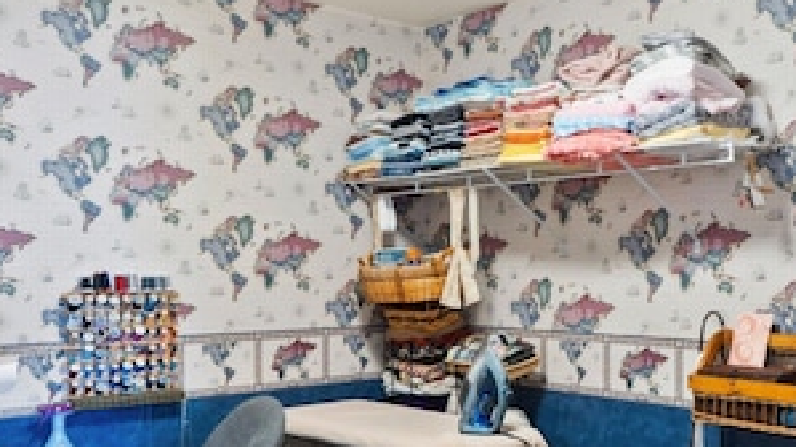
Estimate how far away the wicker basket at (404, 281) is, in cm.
353.9
